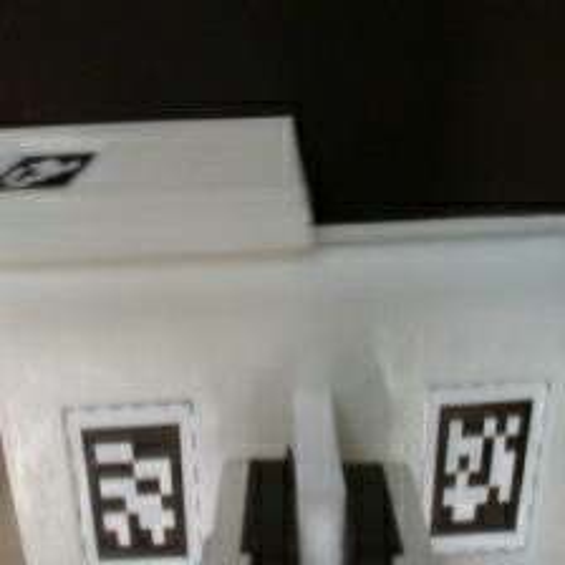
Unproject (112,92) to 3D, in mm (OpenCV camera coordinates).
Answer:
(-53, -32, 122)

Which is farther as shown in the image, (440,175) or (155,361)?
(440,175)

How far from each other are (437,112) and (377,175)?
0.021 m

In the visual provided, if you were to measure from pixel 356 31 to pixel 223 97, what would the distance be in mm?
42

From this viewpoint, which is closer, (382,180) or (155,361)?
(155,361)

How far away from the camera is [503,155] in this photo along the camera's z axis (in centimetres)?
13.1

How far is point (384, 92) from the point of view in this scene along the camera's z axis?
125mm

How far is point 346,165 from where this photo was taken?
0.425ft

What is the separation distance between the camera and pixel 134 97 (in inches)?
4.85

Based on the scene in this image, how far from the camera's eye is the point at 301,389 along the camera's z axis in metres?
0.108

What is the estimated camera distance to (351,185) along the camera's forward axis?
0.131m

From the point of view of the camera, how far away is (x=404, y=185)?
0.132 meters

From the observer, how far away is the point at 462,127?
12.8 cm

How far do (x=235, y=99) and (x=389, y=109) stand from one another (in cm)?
4.9

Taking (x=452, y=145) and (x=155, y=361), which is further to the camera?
(x=452, y=145)

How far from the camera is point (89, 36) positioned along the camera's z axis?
11.9 centimetres

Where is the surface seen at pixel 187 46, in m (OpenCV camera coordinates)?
(-0.030, -0.039, 0.120)

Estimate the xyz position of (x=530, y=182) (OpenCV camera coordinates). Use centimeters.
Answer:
(8.1, -1.8, 13.3)

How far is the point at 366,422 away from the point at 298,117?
56mm

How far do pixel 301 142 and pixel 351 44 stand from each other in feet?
0.074

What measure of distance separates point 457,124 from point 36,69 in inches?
5.14
